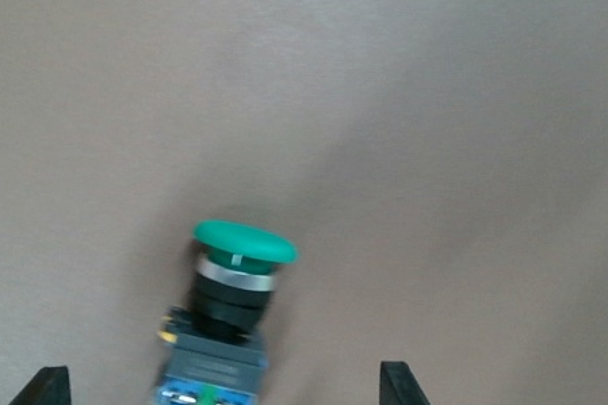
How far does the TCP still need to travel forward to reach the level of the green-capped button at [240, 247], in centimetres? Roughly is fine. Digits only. 2
